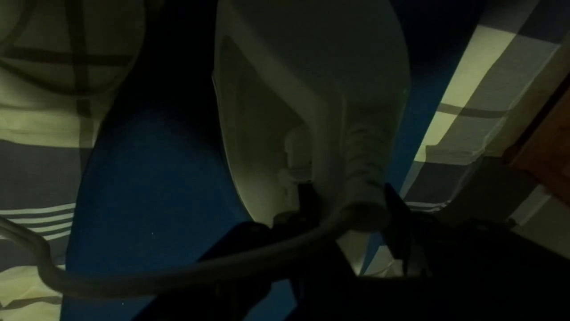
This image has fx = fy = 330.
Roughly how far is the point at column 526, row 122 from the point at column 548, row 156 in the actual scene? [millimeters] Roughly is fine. About 182 mm.
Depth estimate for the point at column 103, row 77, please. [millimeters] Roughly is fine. 223 mm.
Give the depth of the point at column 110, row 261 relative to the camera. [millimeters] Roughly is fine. The camera is 324 mm from the point at column 110, row 261.
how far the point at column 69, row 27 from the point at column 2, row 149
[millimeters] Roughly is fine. The distance is about 110 mm.
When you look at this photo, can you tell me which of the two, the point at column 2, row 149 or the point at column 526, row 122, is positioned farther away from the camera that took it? Farther: the point at column 526, row 122
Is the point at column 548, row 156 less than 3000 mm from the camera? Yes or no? yes
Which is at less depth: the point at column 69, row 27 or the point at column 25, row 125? The point at column 69, row 27 sits closer.
